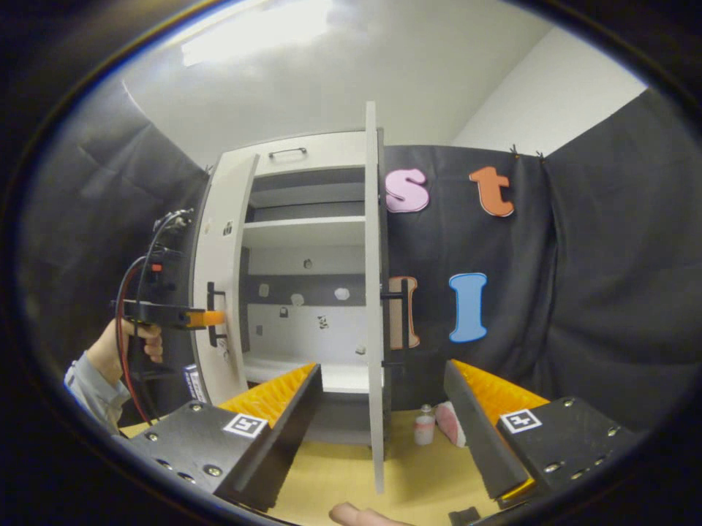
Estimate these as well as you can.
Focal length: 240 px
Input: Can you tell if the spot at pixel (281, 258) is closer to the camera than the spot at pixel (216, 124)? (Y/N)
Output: Y
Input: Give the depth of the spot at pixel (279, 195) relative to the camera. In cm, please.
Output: 72.6 cm
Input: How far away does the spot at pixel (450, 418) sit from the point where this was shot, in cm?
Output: 53.1 cm
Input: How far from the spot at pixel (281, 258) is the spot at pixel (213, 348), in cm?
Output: 47.8 cm
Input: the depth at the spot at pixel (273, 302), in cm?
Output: 82.7 cm
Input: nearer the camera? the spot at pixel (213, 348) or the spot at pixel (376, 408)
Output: the spot at pixel (376, 408)
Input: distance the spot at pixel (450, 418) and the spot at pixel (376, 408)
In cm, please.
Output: 56.2 cm
